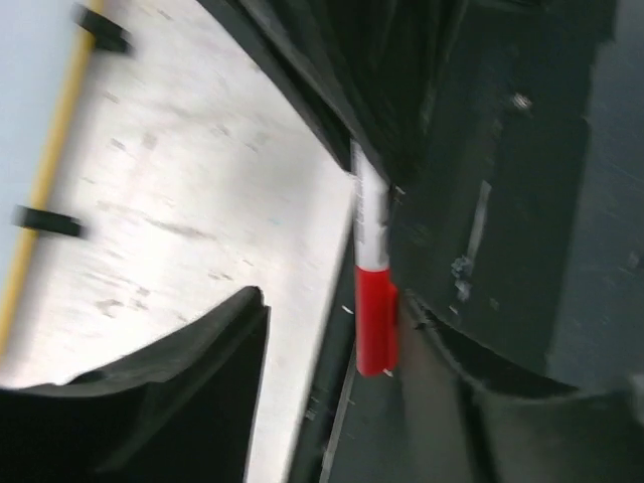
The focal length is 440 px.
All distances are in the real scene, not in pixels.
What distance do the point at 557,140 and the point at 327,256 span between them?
0.20 meters

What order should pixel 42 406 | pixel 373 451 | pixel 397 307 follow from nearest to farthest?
pixel 42 406, pixel 397 307, pixel 373 451

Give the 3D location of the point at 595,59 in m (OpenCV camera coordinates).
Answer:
(0.216, -0.143, 0.331)

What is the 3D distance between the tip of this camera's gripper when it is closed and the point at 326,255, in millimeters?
162

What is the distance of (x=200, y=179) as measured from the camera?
1.052 feet

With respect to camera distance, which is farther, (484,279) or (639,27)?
(639,27)

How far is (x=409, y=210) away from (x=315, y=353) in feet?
0.40

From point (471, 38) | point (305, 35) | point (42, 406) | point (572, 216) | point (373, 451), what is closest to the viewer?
point (42, 406)

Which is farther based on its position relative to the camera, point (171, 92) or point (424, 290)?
point (171, 92)

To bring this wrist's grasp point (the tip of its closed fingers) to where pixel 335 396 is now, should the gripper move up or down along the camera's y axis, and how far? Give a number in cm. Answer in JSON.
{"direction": "down", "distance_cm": 8.8}

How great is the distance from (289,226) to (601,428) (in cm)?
28.7

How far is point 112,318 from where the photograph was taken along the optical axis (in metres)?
0.30

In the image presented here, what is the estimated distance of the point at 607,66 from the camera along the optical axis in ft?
1.08

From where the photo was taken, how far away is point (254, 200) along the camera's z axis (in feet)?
1.04

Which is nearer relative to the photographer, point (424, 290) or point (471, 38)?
point (424, 290)

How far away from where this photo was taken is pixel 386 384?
296mm

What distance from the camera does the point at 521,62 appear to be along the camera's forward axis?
0.33 metres

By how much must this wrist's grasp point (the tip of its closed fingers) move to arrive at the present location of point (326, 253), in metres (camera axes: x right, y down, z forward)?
(0.002, -0.010, 0.162)

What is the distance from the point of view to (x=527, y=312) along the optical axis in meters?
0.30

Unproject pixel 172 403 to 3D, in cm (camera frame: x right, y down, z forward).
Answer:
(-2.4, 2.6, 7.0)

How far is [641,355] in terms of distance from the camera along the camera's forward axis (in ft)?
0.97

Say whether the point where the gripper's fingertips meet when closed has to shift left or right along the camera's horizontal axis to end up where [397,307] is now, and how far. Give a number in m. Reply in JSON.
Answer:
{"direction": "right", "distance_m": 0.024}

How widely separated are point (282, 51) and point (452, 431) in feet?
0.31

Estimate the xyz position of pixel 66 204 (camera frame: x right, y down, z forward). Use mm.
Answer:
(-182, -26, 318)

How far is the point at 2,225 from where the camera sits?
0.28m

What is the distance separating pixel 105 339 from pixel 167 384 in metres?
0.27

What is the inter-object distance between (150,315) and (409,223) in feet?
0.63
